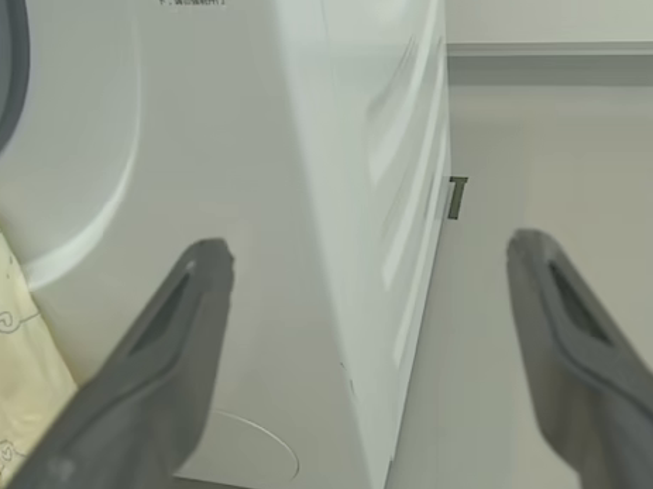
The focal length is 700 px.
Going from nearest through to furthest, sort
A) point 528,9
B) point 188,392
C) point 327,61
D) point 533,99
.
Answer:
point 188,392 < point 327,61 < point 528,9 < point 533,99

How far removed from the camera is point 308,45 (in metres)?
0.304

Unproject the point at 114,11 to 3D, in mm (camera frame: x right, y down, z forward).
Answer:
(-95, -104, 305)

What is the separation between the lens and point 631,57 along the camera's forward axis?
0.963 m

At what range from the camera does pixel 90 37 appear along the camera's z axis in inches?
12.71

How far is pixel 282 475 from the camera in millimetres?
530

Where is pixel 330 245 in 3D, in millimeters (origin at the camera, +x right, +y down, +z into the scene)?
(2, 1, 364)

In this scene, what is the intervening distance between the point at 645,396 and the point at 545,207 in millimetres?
731

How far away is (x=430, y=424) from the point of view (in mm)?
602

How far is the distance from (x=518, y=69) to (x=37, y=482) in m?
1.012

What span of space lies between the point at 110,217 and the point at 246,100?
0.390ft

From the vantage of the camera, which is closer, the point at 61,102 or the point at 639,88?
the point at 61,102

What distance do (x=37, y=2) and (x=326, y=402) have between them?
284 millimetres

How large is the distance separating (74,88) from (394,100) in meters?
0.224

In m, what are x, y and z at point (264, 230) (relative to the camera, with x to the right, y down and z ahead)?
(-0.031, -0.007, 0.356)

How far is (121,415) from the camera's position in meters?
0.077

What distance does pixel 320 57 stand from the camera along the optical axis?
324mm

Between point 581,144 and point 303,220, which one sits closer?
point 303,220

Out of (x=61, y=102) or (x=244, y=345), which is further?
(x=244, y=345)

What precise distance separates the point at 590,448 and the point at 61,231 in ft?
1.292

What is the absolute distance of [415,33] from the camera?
0.540m

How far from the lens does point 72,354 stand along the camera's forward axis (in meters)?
0.481

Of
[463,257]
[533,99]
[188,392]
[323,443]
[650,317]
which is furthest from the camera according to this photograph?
[533,99]
